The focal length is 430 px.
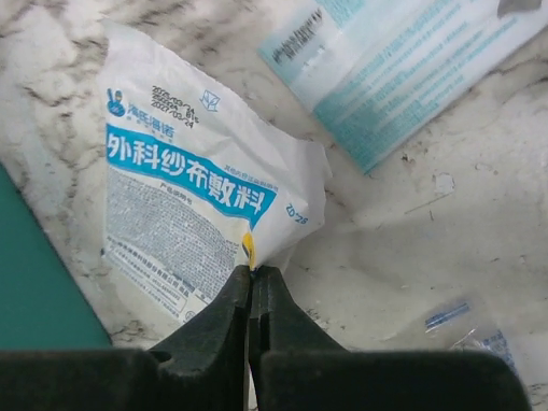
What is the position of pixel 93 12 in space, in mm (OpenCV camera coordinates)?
(-75, -80, 177)

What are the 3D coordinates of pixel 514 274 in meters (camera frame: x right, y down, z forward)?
(0.084, 0.024, 0.146)

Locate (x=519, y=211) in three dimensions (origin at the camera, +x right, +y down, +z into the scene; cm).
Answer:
(8.2, 0.2, 14.0)

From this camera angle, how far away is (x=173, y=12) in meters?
0.164

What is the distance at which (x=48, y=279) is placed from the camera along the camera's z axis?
0.719ft

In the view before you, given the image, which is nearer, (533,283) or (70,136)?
(533,283)

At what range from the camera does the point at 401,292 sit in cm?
16.3

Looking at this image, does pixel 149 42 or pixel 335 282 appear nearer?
pixel 149 42

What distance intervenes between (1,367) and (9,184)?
0.226m

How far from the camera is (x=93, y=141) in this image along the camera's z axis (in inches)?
7.78

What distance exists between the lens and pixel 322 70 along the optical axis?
147mm

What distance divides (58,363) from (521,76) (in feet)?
0.467

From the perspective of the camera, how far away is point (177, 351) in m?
0.076

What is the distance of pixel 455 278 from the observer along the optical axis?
15.4 centimetres

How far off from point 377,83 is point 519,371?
0.119 meters

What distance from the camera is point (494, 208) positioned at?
0.142 m

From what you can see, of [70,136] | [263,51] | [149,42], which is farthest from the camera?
[70,136]

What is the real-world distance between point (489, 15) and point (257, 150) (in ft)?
0.257

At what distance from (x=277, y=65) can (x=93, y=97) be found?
0.090 meters

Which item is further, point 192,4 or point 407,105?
point 192,4

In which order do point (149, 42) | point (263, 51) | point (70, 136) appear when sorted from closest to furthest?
point (149, 42) < point (263, 51) < point (70, 136)

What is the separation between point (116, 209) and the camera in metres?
0.165

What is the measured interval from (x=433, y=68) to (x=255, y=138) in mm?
62
